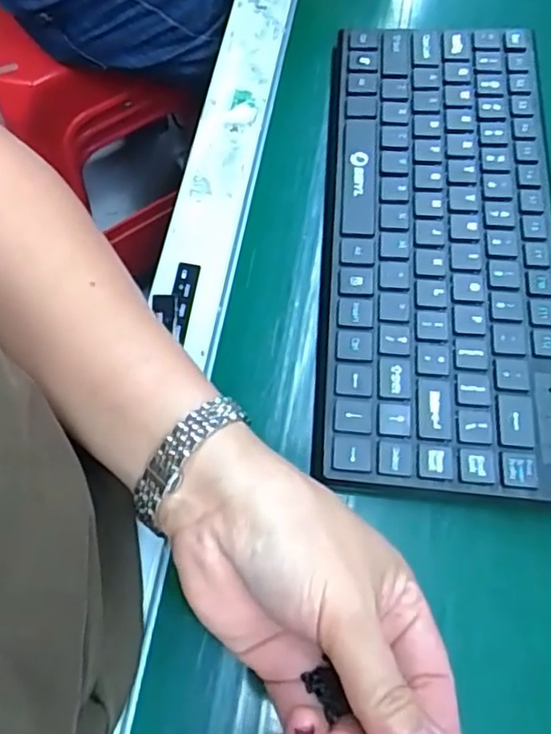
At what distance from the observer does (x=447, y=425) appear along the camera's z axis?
1.084 ft

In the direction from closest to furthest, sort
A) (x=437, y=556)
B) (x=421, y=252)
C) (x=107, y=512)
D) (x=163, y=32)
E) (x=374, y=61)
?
1. (x=107, y=512)
2. (x=437, y=556)
3. (x=421, y=252)
4. (x=374, y=61)
5. (x=163, y=32)

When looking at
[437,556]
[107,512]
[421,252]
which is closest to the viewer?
[107,512]

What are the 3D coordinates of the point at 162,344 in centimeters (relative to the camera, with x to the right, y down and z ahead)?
(-5.0, -1.0, 28.0)

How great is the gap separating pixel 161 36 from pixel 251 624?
58.6 centimetres

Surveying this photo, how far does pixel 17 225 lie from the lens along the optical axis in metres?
0.276

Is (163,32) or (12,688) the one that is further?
(163,32)

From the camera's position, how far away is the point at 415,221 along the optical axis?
368 mm

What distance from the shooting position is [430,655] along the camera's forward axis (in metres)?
0.260

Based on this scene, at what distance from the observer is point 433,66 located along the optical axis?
40.5 centimetres

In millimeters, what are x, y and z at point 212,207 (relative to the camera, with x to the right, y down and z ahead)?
(-39, -97, 381)

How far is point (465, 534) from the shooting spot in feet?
1.093

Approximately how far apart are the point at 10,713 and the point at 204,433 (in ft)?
0.366

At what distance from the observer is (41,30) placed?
0.613m

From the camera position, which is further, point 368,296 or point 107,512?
point 368,296

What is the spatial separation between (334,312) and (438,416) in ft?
0.247

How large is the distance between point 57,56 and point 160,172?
0.679m

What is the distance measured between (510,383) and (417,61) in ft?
0.706

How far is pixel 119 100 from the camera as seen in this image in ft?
2.518

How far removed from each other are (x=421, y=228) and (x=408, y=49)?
13.4 cm

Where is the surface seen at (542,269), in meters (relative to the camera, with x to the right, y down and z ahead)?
(0.141, -0.054, 0.358)

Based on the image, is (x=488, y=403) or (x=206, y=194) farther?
(x=206, y=194)

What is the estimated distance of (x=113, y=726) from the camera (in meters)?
0.268
